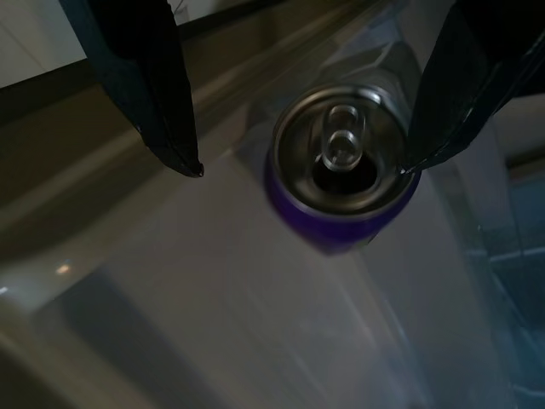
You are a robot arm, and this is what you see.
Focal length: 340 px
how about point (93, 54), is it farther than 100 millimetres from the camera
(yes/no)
No

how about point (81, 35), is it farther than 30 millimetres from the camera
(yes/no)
Yes

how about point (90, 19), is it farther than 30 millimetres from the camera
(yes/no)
Yes

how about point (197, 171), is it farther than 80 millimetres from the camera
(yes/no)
Yes

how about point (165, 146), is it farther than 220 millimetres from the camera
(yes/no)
No

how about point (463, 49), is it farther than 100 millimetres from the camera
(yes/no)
No

